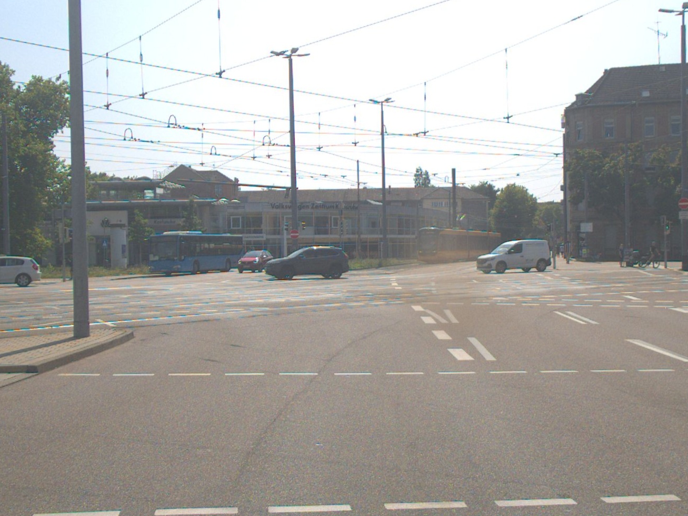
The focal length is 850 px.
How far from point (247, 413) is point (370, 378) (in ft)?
8.75

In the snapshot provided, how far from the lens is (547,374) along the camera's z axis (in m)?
11.0

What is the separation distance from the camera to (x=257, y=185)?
56.2 meters

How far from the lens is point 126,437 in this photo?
7174 mm

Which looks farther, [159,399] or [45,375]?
[45,375]

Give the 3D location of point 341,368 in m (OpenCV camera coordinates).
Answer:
(-0.03, 1.44, 11.64)

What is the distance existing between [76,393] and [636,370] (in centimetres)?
708

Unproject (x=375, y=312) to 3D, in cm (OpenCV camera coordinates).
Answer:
(76, 126, 2060)

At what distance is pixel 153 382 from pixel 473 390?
379cm

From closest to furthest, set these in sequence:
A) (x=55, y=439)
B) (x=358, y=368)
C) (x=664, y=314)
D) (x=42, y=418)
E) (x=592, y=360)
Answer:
1. (x=55, y=439)
2. (x=42, y=418)
3. (x=358, y=368)
4. (x=592, y=360)
5. (x=664, y=314)

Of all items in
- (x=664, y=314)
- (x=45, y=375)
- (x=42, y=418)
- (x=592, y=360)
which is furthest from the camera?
(x=664, y=314)

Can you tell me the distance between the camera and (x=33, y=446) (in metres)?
6.80

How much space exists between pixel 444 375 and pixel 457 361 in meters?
1.47

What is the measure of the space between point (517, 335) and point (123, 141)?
18.7 m

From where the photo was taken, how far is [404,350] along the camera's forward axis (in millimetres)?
13764

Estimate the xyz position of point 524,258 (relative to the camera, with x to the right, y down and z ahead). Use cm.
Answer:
(1053, 2, 4962)

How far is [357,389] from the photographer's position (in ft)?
31.9

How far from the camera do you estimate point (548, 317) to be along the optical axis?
1934cm

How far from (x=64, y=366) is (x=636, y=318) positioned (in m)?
13.1

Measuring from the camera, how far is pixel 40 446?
6.80 meters

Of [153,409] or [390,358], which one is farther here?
[390,358]

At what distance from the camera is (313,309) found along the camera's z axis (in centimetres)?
2143

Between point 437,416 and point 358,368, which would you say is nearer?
point 437,416
